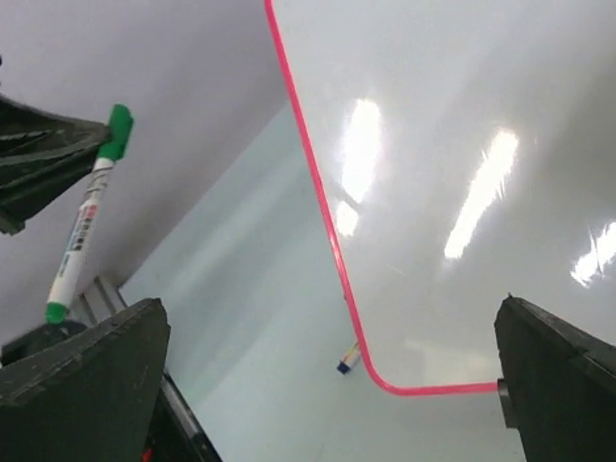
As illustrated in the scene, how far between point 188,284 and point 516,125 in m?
0.45

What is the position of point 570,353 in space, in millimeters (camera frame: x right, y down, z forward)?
(48, 22, 100)

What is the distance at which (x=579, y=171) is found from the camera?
0.978 feet

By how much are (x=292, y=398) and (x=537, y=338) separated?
37.6 cm

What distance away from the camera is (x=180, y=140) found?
0.79m

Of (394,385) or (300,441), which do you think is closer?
(394,385)

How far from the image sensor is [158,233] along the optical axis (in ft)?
2.69

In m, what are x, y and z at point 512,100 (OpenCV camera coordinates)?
(0.114, -0.072, 0.310)

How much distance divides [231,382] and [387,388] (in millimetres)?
187

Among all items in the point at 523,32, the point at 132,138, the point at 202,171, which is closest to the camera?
the point at 523,32

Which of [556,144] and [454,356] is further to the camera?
[454,356]

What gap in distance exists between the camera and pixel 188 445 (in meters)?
0.50

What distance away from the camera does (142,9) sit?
0.71 m

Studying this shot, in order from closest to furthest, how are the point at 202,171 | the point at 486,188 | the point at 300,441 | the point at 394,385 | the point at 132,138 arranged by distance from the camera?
the point at 486,188, the point at 394,385, the point at 300,441, the point at 132,138, the point at 202,171

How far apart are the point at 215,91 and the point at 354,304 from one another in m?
0.49

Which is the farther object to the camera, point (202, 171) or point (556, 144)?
point (202, 171)

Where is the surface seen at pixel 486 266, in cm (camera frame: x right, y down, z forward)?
(10.8, 2.1, 33.6)

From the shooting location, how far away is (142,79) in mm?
735

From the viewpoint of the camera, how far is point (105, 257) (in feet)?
2.60

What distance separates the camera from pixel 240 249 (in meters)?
0.64

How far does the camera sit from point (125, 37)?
0.71 m

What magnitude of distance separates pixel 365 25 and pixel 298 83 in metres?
0.06

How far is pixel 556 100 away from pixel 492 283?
0.11 m
